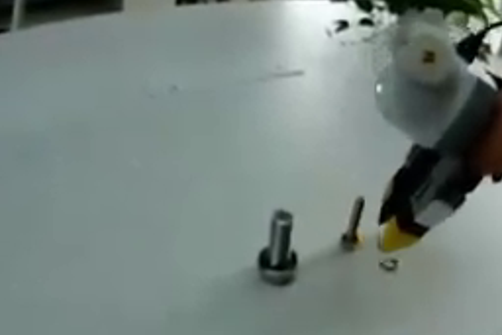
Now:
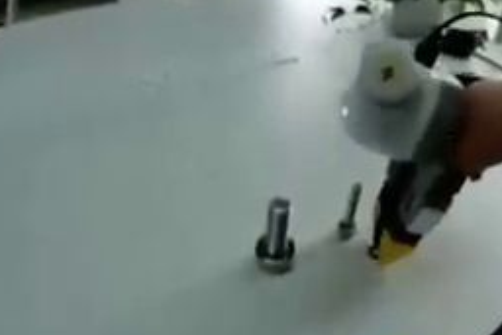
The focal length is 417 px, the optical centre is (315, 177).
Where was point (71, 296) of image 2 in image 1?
[74, 302]
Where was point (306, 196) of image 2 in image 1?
[309, 212]
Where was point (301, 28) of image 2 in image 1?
[305, 40]
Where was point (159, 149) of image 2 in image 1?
[164, 158]
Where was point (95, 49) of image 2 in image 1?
[100, 57]
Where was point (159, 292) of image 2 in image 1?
[163, 299]
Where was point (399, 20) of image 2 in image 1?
[403, 33]
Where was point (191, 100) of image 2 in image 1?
[196, 110]
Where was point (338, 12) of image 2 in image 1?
[342, 25]
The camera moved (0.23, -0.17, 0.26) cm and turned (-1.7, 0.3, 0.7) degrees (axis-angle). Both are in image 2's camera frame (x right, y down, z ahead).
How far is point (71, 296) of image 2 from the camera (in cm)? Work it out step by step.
In image 1: (74, 302)
Lens distortion: too large to triangulate
Depth ≈ 29.7 cm
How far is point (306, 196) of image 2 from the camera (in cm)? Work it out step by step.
In image 1: (309, 212)
Lens distortion: small
Without the rotation = (309, 212) rotated by (1.7, -0.3, -0.7) degrees = (307, 200)
Parallax in y = 200 - 196 = 4 px, too small to triangulate
Depth ≈ 45.0 cm
